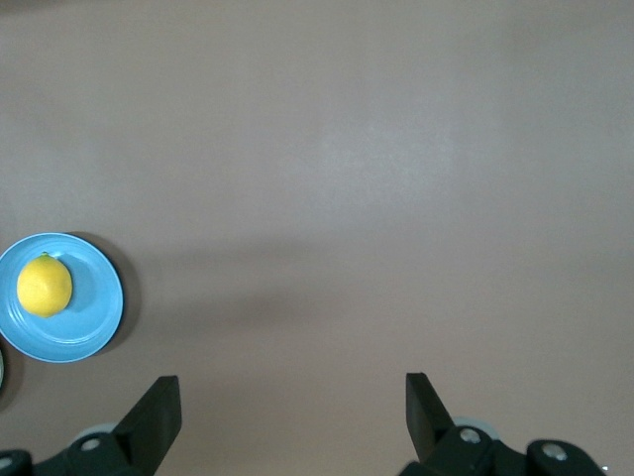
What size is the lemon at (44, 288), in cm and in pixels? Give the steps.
Physical size ≈ 8.1 cm
Endpoints: (29, 261), (58, 312)
Size in the image = √((58 − 29)² + (312 − 261)²) = 59 px
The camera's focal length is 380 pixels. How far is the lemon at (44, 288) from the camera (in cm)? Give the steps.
Distance = focal length × physical size / size in the image = 380 × 8.1 / 59 = 52.2 cm
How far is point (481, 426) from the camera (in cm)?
60.4
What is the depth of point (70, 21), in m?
0.543
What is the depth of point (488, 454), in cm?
9.7
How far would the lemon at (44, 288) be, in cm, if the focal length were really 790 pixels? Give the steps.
Distance = focal length × physical size / size in the image = 790 × 8.1 / 59 = 108.5 cm
